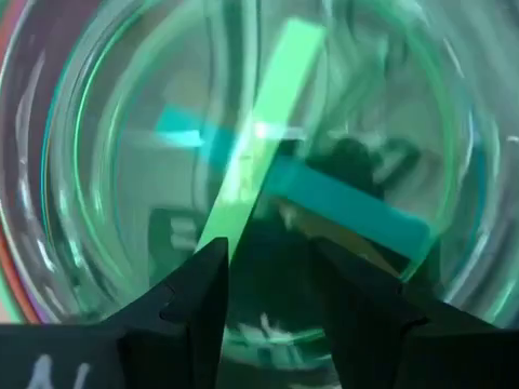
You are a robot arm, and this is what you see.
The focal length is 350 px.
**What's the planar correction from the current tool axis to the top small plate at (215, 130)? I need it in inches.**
0.8 to the left, 1.3 up

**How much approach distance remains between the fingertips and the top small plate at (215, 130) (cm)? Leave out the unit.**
5.2

